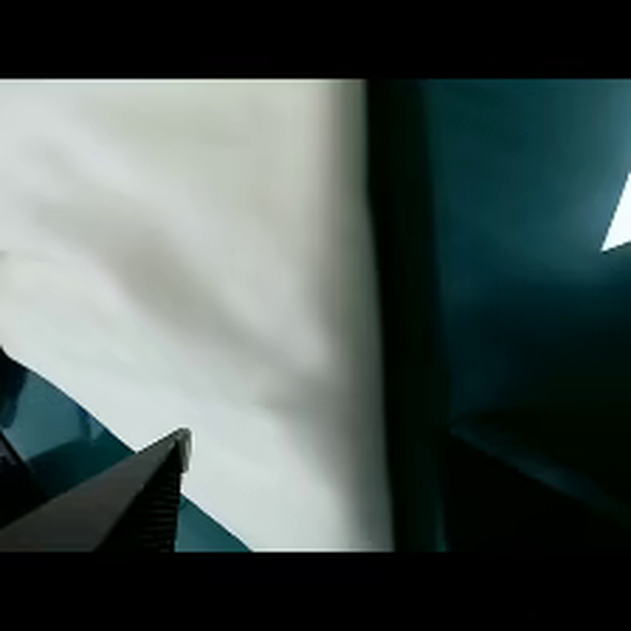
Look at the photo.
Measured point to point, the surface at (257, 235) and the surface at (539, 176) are 7 centimetres apart.
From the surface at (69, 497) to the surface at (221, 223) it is 8 centimetres.
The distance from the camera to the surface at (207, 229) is 17 centimetres.
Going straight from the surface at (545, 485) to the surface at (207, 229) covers 10 centimetres.
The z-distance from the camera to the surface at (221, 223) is 17 centimetres.
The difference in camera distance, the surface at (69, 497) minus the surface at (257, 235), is -3 centimetres.
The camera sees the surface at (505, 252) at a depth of 13 centimetres.
